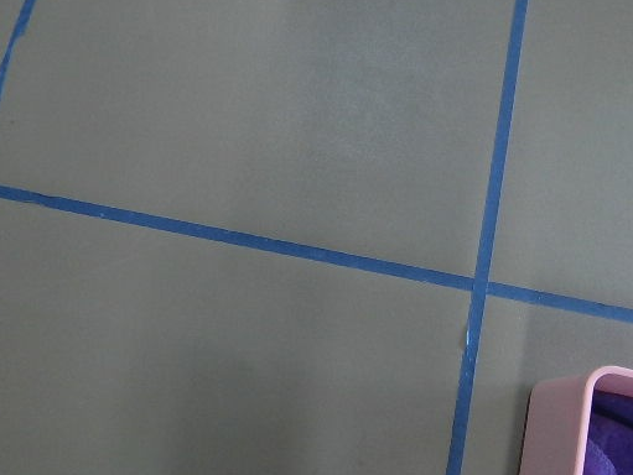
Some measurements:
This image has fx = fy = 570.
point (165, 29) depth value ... 468 mm
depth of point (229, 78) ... 458 mm
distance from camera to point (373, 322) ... 417 mm
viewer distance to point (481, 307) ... 421 mm
